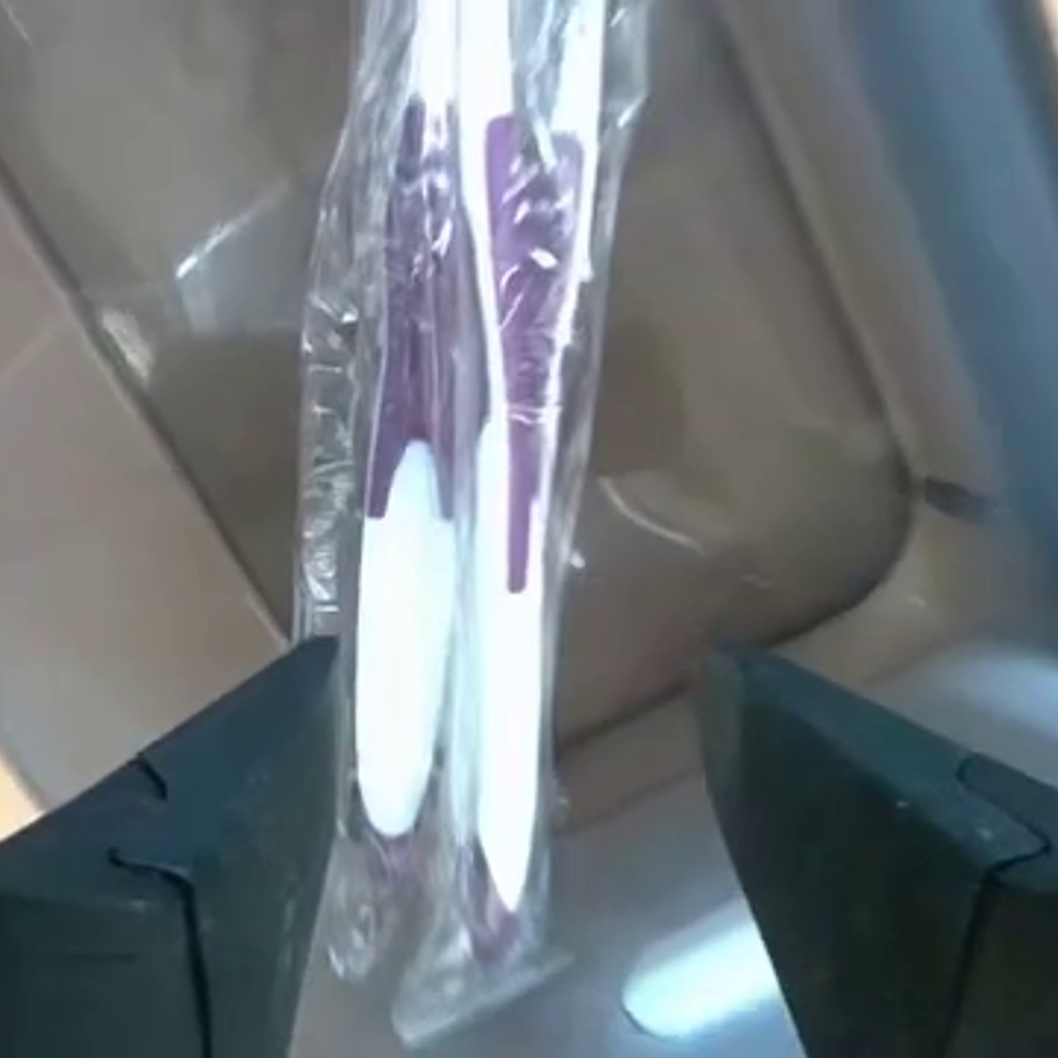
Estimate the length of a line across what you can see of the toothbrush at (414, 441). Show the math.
Physical size ≈ 1.2 cm
Opposite edges: (372, 439), (451, 444)
Size in the image = √((451 − 372)² + (444 − 439)²) = 79 px
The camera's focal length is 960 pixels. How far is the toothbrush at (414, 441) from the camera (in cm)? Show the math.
Distance from the camera = focal length × physical size ÷ size in the image = 960 × 1.2 ÷ 79 = 14.6 cm
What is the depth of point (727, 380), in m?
0.176
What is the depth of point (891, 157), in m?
0.156
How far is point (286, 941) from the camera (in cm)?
8.1
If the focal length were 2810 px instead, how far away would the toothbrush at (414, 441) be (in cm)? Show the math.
Distance from the camera = focal length × physical size ÷ size in the image = 2810 × 1.2 ÷ 79 = 42.7 cm
